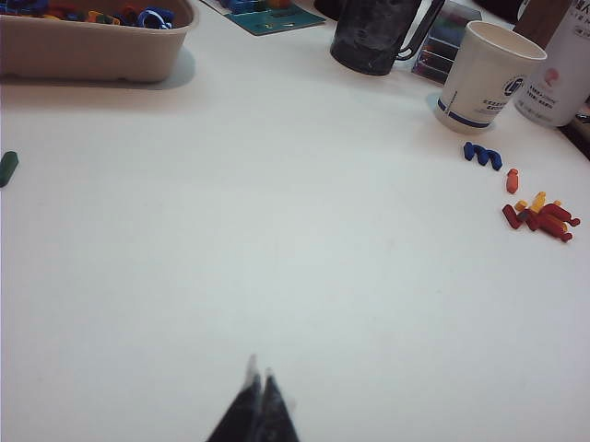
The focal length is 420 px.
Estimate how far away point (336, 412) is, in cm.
18.3
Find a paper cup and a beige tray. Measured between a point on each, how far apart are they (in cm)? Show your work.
Paper cup: pixel (494, 60), depth ≈ 35.7 cm
Beige tray: pixel (40, 48), depth ≈ 26.9 cm
Gap in the image plane ≈ 33.2 cm
Depth gap = 35.7 - 26.9 = 8.8 cm
Straight-line distance = sqrt(gap in the image plane^2 + depth gap^2) = sqrt(33.2^2 + 8.8^2) = 34.3 cm
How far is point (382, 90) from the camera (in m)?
0.435
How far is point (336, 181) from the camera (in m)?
0.302
